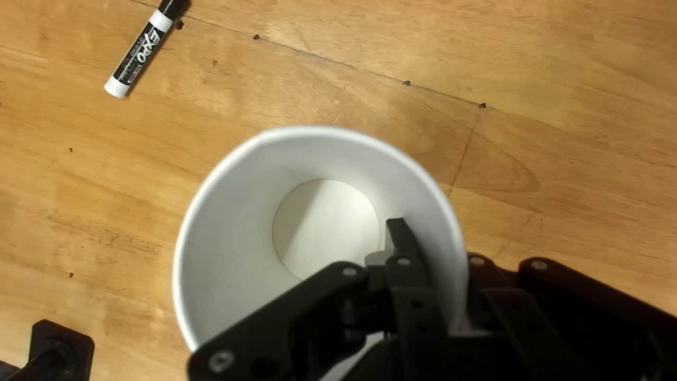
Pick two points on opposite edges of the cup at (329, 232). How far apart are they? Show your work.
True span ≈ 9.8 cm
Edge pixels: (176, 243), (457, 223)
Apparent span = sqrt((457 - 176)^2 + (243 - 223)^2) = 282 px
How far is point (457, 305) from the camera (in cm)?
11.5
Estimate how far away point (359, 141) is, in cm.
13.3
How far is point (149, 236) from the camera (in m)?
0.418
